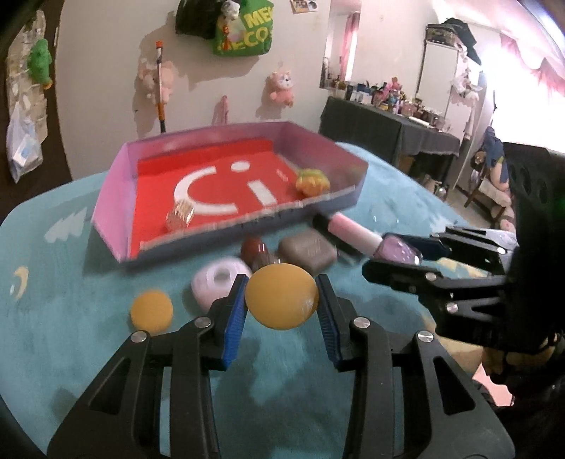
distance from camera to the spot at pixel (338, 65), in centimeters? approximately 125.2 centimeters
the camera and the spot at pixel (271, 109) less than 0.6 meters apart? no
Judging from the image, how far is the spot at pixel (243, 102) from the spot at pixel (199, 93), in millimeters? approximately 283 millimeters
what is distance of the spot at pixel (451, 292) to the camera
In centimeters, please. approximately 9.4 centimeters
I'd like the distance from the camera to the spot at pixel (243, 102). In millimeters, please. approximately 1181 millimeters
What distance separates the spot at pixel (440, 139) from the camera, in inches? approximately 48.7 inches
